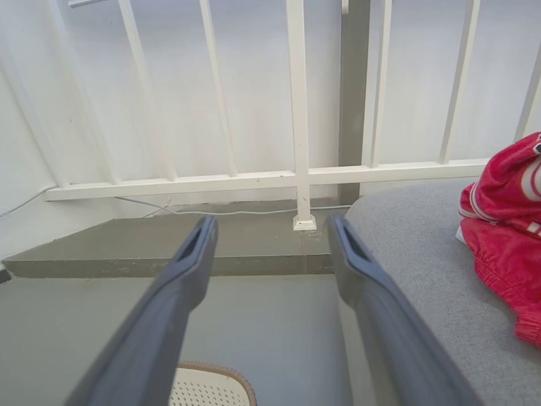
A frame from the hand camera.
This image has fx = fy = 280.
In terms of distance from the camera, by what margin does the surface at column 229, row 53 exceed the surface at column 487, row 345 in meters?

Approx. 0.641 m.

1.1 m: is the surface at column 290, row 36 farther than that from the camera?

No.

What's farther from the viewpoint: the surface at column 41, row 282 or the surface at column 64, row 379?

The surface at column 41, row 282.

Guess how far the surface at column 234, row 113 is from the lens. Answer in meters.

Approx. 0.965 m.

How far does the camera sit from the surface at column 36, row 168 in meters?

Approx. 0.842 m.

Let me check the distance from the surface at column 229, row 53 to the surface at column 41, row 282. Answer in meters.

Approx. 0.963 m.

